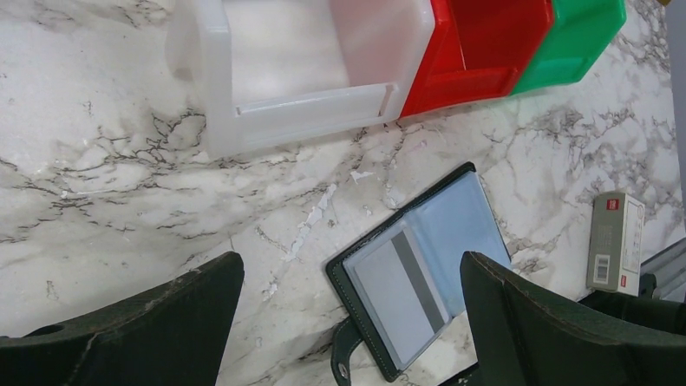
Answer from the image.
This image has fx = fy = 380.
How should I move, left or right, to get my gripper in line with the red bin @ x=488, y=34? right
Where along the depth axis is the red bin, counting from the camera, in cm? 29.9
Give the straight-line distance between the card holder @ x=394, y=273 and the tool tip. I need it in cm. 12.1
